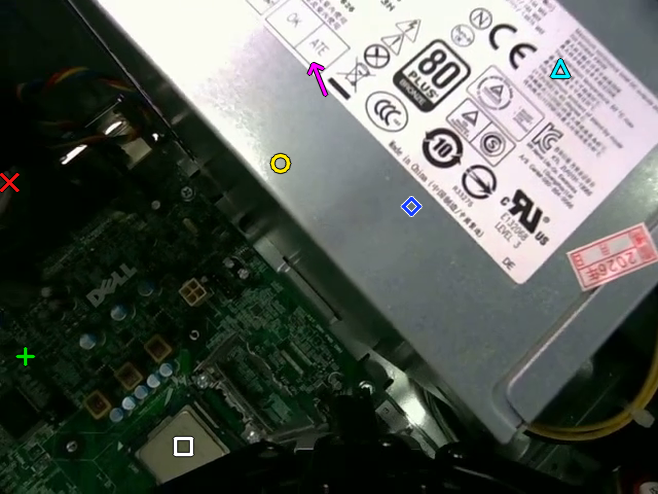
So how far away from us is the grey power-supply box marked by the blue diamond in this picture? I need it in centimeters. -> 6.6
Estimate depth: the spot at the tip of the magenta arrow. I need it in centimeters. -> 6.8
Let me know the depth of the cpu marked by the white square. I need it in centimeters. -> 18.6
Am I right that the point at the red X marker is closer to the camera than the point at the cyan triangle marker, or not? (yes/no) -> no
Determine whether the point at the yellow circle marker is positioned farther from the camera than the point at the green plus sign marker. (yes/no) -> no
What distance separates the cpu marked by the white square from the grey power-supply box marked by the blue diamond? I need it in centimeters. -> 17.5
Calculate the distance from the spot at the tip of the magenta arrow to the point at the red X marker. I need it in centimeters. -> 12.8
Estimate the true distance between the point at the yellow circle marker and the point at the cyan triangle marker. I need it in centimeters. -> 5.2
